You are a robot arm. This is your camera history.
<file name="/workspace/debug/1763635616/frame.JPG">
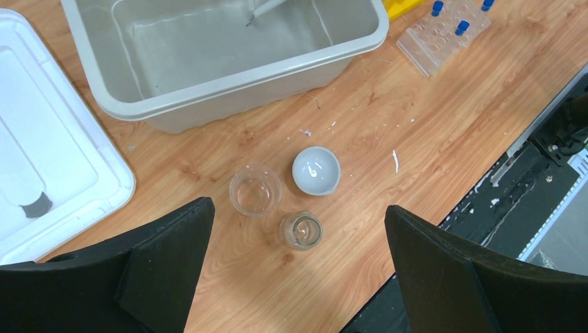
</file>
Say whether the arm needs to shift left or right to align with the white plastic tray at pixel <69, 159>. left
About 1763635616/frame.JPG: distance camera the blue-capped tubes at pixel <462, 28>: around 40.8 cm
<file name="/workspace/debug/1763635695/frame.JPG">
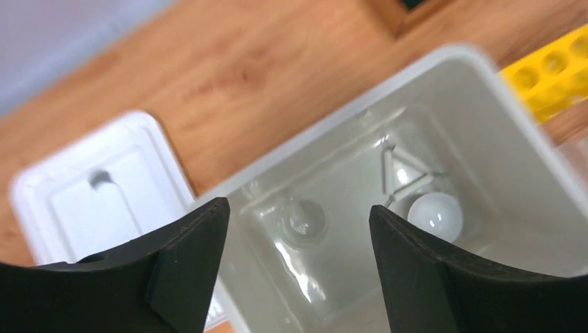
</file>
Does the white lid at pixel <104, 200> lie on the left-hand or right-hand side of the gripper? left
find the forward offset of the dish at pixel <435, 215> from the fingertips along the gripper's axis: around 10.4 cm
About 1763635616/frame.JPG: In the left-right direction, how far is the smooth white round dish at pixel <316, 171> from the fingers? 2.0 cm right
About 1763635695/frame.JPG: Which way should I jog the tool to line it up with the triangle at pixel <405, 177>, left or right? right
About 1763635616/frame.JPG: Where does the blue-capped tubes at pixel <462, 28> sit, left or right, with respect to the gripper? right
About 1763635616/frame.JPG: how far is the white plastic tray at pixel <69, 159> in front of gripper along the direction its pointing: around 15.6 cm
